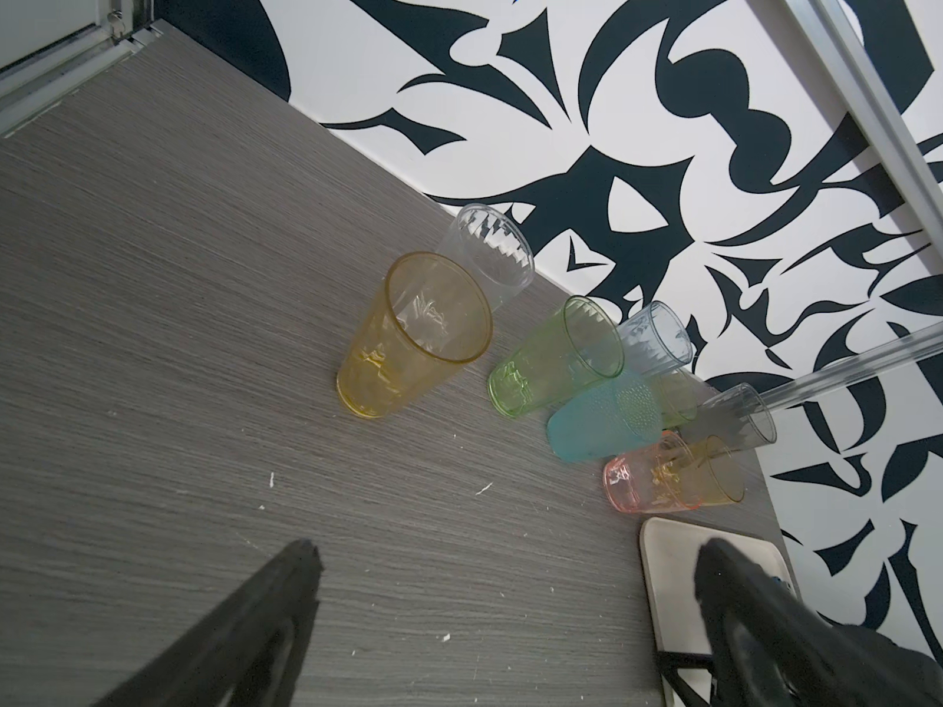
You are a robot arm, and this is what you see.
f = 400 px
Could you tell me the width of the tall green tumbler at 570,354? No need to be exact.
Around 3 inches.
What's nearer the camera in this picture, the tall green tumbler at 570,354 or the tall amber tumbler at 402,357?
The tall amber tumbler.
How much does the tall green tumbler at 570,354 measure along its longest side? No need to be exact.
Around 6 inches.
